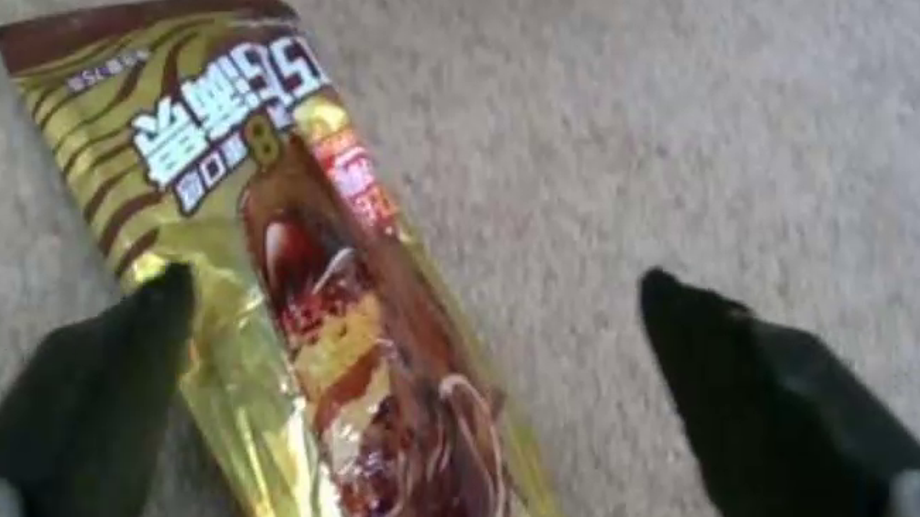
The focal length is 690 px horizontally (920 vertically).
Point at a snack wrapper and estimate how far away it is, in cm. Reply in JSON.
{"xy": [362, 430], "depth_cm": 13.4}
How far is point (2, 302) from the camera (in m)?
0.14
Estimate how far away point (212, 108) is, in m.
0.16
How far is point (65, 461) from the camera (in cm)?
8.5
